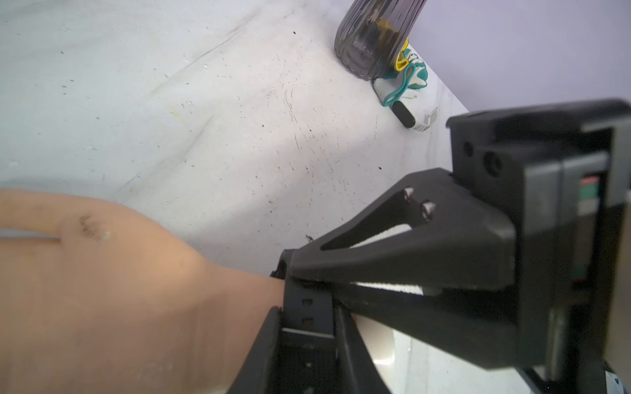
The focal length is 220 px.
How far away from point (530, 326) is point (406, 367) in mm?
137

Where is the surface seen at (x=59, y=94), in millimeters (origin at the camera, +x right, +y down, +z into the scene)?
(-178, -67, 157)

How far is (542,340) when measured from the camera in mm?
74

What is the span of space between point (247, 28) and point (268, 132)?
0.540ft

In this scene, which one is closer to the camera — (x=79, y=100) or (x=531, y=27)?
(x=79, y=100)

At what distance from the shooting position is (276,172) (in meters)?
0.206

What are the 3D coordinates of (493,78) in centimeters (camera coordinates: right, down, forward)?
(42.3, -24.9, 50.9)

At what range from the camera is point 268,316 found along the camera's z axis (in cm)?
8.8

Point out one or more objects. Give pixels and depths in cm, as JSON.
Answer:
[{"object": "black watch", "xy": [307, 295], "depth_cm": 9.4}]

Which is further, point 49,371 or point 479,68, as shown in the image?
point 479,68

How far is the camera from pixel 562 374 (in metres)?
0.078

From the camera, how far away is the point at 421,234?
7.8 centimetres

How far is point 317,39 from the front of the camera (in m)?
0.359

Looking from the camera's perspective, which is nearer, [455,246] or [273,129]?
[455,246]

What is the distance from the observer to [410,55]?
436 millimetres

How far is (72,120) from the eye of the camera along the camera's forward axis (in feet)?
0.501

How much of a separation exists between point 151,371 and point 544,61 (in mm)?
734

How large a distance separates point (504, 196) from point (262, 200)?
15.5 cm
